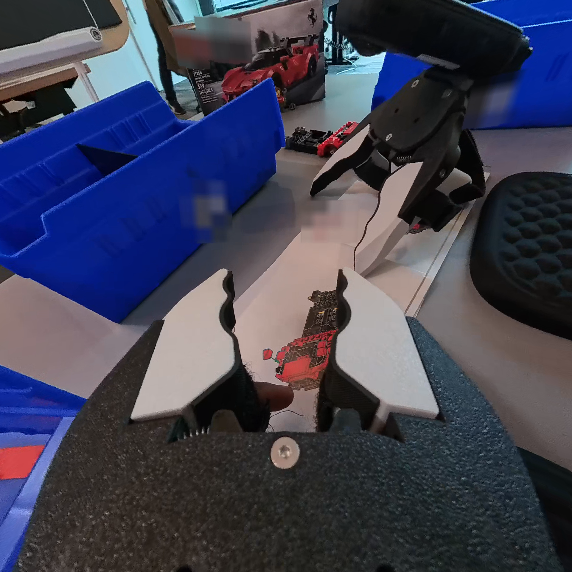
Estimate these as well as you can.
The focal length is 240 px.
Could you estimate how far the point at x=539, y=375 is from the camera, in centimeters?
approximately 14.4 cm
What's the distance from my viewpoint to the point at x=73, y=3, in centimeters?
approximately 30.6 cm
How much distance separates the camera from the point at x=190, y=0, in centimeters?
approximately 396.0 cm
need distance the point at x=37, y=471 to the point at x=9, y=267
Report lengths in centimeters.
approximately 11.0 cm
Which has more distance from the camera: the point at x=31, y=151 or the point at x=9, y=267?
the point at x=31, y=151
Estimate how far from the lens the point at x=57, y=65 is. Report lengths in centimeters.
approximately 30.9 cm
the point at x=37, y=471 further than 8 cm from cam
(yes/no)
yes
